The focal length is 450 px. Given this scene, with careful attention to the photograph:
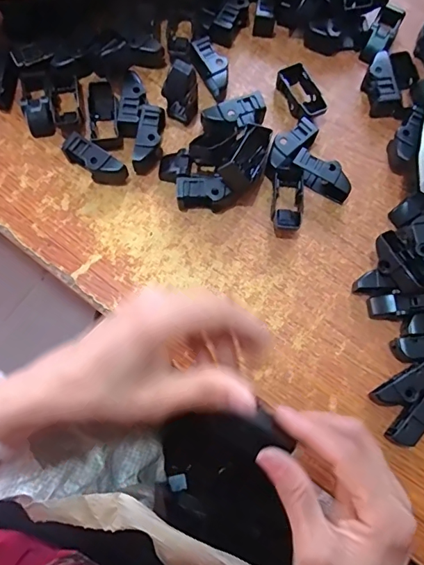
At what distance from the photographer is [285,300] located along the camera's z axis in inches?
13.22

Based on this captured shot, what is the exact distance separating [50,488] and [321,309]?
10.89 inches

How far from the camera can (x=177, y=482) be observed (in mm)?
490

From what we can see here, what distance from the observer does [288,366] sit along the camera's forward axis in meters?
0.324

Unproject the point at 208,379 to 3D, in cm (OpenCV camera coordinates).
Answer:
(-0.2, 5.0, 23.2)

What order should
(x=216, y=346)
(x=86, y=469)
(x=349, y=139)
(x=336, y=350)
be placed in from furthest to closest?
(x=86, y=469) > (x=349, y=139) > (x=336, y=350) > (x=216, y=346)

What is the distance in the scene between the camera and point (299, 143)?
0.345 m

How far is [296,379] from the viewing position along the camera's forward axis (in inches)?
12.68

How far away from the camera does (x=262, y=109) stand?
353mm

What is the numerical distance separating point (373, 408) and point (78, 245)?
0.249 m

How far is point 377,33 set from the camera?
14.82 inches

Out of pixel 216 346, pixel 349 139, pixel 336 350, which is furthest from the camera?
pixel 349 139

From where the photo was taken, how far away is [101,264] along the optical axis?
1.112 feet

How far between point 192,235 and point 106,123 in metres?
0.122

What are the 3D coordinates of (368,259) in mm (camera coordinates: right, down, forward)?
(121, -17, 344)

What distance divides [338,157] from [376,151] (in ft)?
0.105

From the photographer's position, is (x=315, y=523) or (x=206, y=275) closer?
(x=315, y=523)

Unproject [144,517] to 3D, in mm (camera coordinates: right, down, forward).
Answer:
(-51, 177, 336)

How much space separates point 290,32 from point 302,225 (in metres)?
0.180

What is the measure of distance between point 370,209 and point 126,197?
0.194m

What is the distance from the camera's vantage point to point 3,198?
347 mm

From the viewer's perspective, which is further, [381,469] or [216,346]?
[216,346]

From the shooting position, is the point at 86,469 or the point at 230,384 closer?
the point at 230,384
